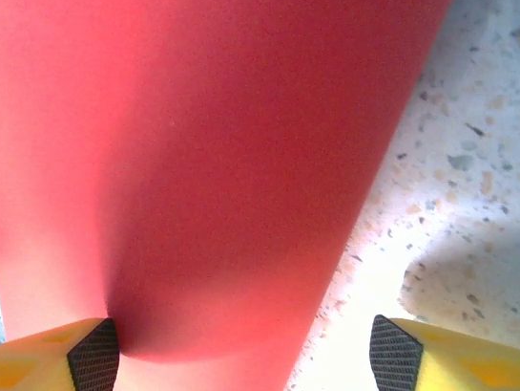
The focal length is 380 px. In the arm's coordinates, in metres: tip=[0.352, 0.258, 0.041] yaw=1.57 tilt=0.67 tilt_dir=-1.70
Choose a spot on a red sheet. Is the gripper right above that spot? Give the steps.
Red sheet: at (178, 126)
Where the gripper would land: (307, 277)
Gap right in the image ≈ -0.008 m
Gap up in the image ≈ 0.053 m
Image right, in the arm's axes = (cos(yaw), sin(yaw)) = (cos(1.57), sin(1.57)) = (0.001, 1.000)
Image up, in the arm's axes = (-sin(yaw), cos(yaw)) = (-1.000, 0.001)
Move = gap right × image right + gap up × image up = -0.008 × (0.001, 1.000) + 0.053 × (-1.000, 0.001) = (-0.053, -0.008) m
Goal = tip + move = (0.352, 0.258) + (-0.053, -0.008) = (0.299, 0.250) m
Length of the move = √((-0.053)² + (-0.008)²) = 0.054 m
Lined up (within 0.02 m)? 0.054 ≥ 0.02, so no
